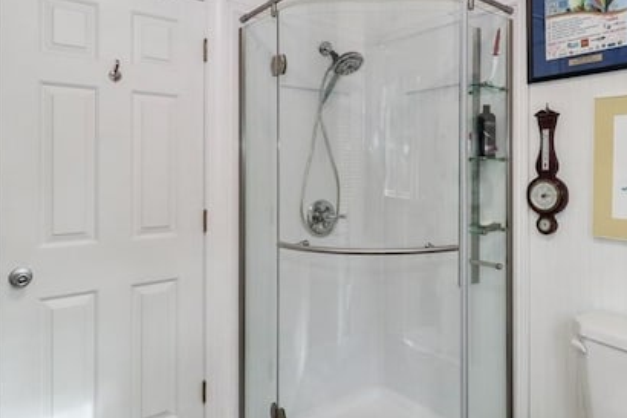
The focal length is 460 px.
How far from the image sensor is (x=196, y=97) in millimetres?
1967

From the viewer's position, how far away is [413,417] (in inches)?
82.9

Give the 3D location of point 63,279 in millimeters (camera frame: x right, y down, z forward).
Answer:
(-919, 253, 1764)

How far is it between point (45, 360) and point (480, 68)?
6.56 feet

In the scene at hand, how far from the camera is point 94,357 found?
1.85m

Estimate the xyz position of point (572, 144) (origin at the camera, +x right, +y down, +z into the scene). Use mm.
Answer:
(1022, -254, 1724)

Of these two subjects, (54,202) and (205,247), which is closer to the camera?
(54,202)

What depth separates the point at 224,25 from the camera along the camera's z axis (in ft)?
6.56

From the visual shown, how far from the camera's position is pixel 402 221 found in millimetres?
1913

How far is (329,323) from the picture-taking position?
2109 mm

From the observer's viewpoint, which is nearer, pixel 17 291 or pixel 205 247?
pixel 17 291

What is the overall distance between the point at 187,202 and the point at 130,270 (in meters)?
0.34

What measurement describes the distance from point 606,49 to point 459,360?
51.7 inches

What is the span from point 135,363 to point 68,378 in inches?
9.3

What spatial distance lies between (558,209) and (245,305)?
4.64 feet

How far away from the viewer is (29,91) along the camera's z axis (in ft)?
5.35

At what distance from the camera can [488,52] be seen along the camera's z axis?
1822mm

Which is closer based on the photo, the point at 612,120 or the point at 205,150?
the point at 612,120

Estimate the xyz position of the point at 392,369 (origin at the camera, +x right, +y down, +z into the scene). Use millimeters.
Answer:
(370, 735, 2162)

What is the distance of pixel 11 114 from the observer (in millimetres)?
1607

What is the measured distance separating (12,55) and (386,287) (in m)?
1.70
